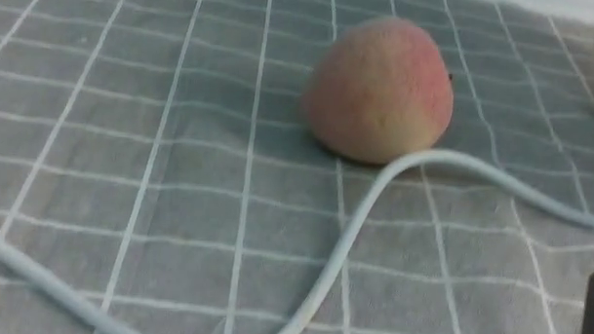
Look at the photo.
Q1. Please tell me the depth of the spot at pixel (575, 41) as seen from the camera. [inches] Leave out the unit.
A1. 27.7

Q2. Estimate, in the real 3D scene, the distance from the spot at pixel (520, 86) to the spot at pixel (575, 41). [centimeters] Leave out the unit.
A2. 13.2

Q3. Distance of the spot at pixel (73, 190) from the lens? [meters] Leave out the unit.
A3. 0.408

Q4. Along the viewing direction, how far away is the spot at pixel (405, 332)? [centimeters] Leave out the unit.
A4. 37.3

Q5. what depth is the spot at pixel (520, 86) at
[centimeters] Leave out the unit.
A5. 60.4

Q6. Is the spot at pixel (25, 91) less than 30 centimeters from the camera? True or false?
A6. false

